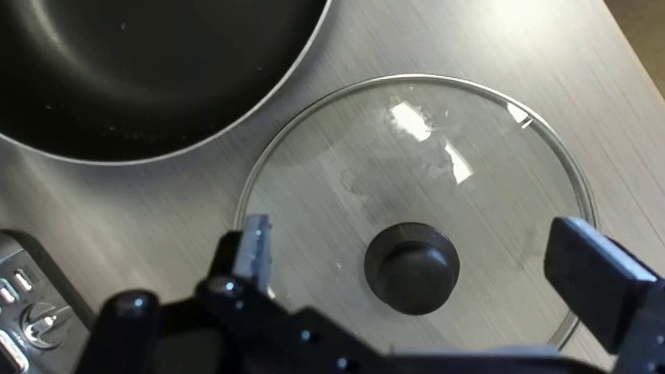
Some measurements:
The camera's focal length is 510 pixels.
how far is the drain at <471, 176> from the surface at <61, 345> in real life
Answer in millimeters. no drain visible
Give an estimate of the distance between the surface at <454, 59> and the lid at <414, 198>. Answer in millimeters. 100 mm
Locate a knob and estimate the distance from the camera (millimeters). <411, 268>, 307 mm
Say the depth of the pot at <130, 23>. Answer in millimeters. 356 mm
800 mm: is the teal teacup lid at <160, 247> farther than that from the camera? can't see any teal teacup lid
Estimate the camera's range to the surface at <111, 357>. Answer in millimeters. 91 mm
